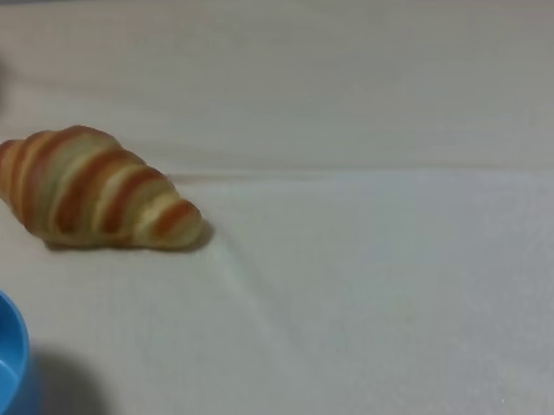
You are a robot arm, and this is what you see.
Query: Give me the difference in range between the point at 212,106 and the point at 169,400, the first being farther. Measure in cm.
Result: 16.1 centimeters
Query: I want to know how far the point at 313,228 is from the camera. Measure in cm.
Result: 49.8 centimeters
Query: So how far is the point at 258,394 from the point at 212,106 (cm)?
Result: 23.8 centimeters
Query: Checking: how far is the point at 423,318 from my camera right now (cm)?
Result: 45.4 centimeters
